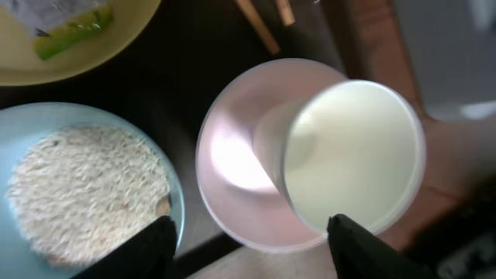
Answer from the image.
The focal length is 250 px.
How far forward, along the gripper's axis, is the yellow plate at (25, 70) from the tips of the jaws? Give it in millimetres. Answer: 76 millimetres
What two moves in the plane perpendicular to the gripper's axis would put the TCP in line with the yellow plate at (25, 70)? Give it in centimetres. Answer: 12.9 centimetres left, 4.5 centimetres up
